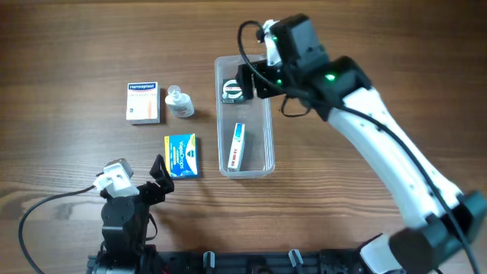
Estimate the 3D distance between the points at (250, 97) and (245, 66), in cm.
6.0
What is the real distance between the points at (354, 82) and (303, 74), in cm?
8.0
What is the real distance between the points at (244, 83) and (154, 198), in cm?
30.8
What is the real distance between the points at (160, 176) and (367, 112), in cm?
44.0
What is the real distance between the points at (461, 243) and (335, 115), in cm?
23.1
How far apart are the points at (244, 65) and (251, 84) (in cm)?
3.9
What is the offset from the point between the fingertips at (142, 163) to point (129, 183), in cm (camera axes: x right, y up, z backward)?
-0.5, -3.5, 7.4
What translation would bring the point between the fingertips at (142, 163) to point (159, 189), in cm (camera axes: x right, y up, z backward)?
5.1, -5.1, 5.2
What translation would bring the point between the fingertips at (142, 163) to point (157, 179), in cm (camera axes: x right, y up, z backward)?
5.0, -2.8, 6.9
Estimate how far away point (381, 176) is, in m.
0.458
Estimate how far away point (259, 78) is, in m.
0.624
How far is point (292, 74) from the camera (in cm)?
55.9
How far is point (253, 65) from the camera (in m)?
0.622
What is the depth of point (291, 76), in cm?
56.3
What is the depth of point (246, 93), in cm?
64.9
